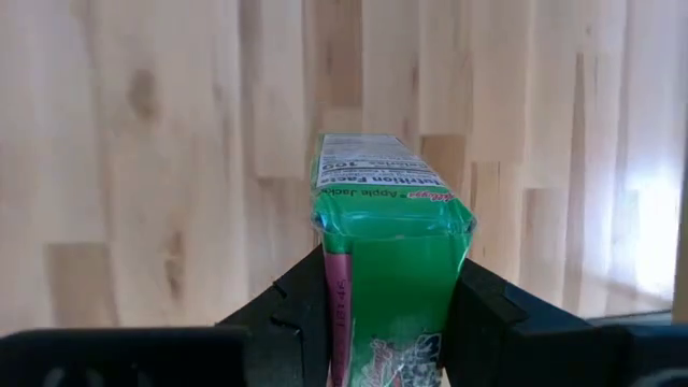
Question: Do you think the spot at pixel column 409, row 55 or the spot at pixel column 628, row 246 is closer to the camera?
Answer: spot at pixel column 409, row 55

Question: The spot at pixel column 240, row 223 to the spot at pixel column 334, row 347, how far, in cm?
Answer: 18.6

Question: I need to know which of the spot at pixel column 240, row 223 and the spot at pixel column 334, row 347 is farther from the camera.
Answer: spot at pixel column 240, row 223

